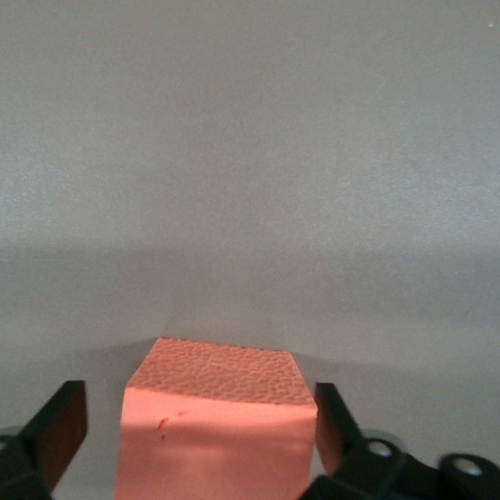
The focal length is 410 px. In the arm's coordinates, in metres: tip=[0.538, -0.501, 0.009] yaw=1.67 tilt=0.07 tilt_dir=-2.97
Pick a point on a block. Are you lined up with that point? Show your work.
Block: at (218, 424)
Going straight down, the gripper lands at: (199, 407)
Error right in the picture ≈ 0.008 m
Error up in the picture ≈ 0.013 m (measured parallel to the ground, though from here the point appears below the landing spot)
Picture right, in the arm's axes = (cos(yaw), sin(yaw)) = (cos(1.67), sin(1.67)) = (-0.099, 0.995)
Picture up, in the arm's axes = (-sin(yaw), cos(yaw)) = (-0.995, -0.099)
Move = error right × picture right + error up × picture up = 0.008 × (-0.099, 0.995) + 0.013 × (-0.995, -0.099) = (-0.014, 0.007) m
Goal = tip + move = (0.538, -0.501) + (-0.014, 0.007) = (0.524, -0.494) m
Distance to move = √((-0.014)² + 0.007²) = 0.016 m
Lined up (within 0.02 m)? 0.016 < 0.02, so yes
